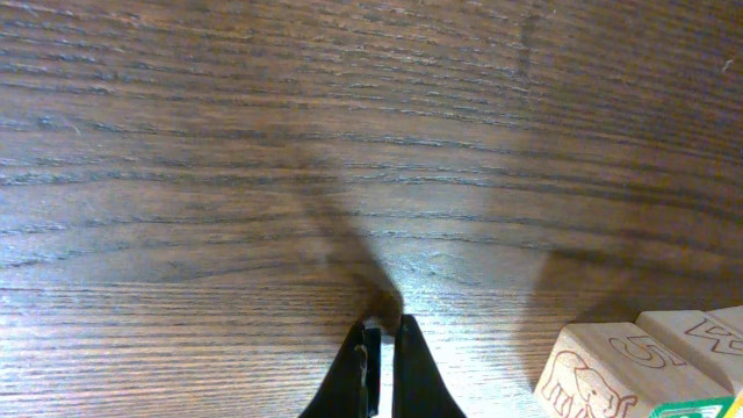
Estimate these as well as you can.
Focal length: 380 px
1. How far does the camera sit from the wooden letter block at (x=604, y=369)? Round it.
10 centimetres
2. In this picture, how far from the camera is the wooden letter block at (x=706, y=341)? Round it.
11 centimetres
